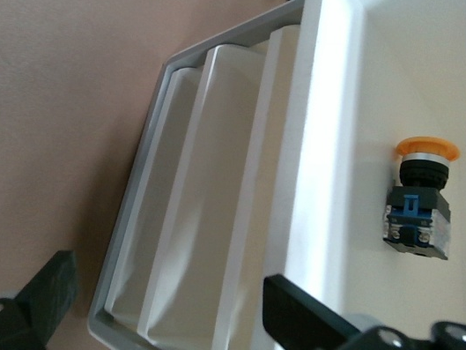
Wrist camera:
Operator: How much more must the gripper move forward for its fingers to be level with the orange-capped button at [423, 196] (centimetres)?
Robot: Approximately 5.1 cm
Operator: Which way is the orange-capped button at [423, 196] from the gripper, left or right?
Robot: Right
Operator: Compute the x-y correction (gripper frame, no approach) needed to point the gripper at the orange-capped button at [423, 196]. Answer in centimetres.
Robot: Right 15.2 cm, up 2.4 cm
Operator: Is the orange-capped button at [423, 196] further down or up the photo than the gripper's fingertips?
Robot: Up
